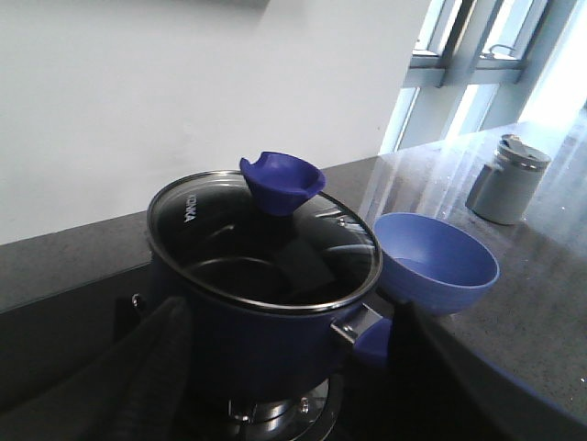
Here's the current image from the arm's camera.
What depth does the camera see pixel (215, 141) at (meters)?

~0.605m

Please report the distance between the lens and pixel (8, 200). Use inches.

~17.8in

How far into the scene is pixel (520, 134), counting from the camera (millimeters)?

~1376mm

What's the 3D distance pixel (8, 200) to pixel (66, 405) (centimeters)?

~45.9cm

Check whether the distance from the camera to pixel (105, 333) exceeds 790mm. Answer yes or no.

no

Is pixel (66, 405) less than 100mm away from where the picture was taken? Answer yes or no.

yes

